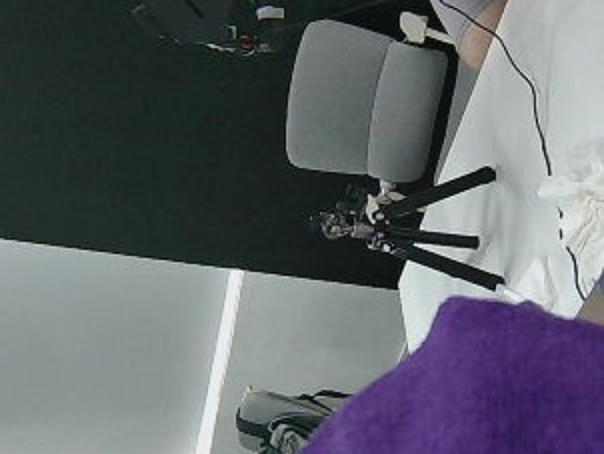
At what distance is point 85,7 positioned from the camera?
2.777 metres

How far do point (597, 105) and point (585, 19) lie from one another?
0.436ft

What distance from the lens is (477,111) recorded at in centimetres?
152.0

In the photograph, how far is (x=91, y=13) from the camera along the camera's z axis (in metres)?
2.790

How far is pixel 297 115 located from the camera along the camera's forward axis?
8.890 feet

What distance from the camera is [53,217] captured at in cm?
328.8

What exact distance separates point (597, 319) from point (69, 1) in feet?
7.457

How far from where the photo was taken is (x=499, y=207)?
138.7cm

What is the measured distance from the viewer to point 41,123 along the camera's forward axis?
3.040 metres

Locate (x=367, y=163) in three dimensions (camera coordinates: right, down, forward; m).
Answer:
(0.196, -0.192, 2.773)

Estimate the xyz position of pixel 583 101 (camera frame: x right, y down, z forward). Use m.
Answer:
(0.353, -0.159, 1.143)

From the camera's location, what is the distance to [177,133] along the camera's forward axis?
9.950 ft

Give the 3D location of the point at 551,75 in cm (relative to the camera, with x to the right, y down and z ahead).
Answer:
(34.0, -20.8, 124.6)

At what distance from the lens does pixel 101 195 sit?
3211 millimetres
